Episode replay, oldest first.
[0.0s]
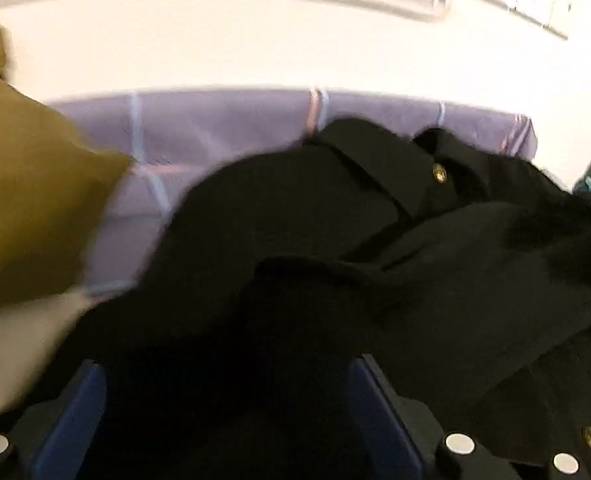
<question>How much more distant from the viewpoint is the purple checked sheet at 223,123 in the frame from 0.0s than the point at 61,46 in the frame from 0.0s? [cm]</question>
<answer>8.7</answer>
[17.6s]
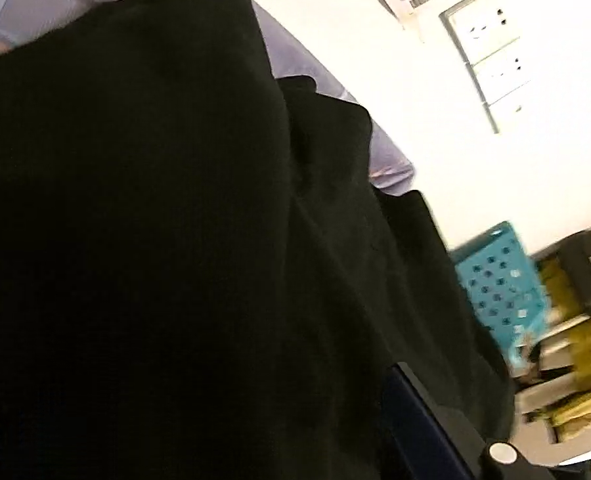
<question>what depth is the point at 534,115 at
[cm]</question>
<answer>58.3</answer>
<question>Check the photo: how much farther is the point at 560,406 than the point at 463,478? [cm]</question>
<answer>87.4</answer>
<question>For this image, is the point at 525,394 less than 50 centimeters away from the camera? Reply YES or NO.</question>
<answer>NO.</answer>
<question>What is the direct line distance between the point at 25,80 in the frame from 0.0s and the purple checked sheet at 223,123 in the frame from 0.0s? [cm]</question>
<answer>17.7</answer>
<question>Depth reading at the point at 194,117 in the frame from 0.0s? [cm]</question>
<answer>33.0</answer>
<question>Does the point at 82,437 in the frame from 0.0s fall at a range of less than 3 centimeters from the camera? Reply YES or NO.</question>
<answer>NO.</answer>
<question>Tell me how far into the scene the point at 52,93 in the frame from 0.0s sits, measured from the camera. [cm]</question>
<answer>27.7</answer>
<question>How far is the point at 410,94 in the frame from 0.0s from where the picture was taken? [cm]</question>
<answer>44.4</answer>
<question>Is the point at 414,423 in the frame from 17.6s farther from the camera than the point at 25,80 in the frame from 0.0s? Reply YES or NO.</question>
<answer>NO.</answer>
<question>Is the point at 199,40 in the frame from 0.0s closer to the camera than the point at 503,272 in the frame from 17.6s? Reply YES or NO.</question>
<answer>YES.</answer>
